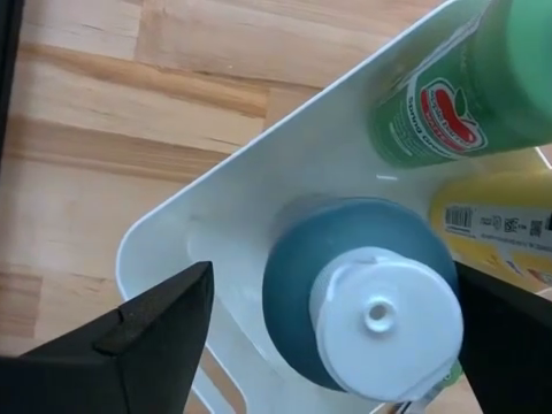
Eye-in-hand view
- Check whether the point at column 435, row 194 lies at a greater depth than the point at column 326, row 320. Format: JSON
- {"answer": true}
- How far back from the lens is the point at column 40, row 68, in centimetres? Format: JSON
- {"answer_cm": 22.6}
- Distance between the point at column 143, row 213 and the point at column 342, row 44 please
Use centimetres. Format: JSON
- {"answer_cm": 16.1}
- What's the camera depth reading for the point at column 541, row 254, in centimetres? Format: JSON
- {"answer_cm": 13.3}
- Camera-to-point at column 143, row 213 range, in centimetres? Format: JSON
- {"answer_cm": 23.1}
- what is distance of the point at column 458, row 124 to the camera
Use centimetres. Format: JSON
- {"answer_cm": 12.7}
